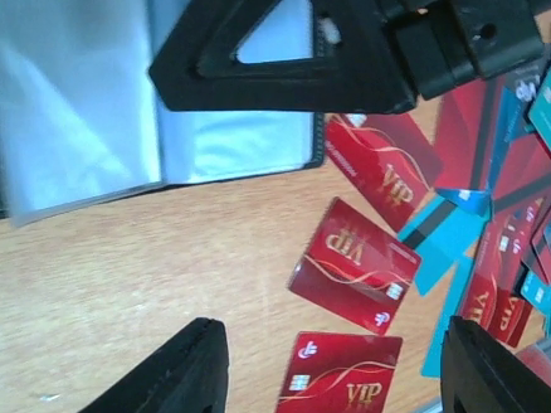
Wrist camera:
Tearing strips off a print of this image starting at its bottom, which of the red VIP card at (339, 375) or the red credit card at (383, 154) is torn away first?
the red VIP card
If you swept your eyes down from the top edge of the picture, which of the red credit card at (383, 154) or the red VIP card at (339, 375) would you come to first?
the red credit card
